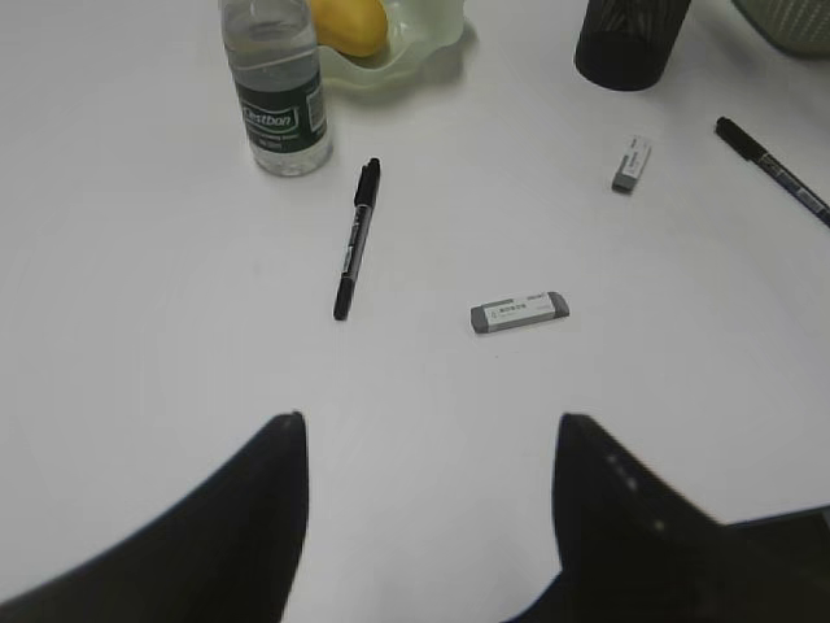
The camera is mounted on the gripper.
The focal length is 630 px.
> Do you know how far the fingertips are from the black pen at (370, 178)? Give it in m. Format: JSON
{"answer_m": 0.368}
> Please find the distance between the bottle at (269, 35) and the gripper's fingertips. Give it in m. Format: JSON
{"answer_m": 0.340}
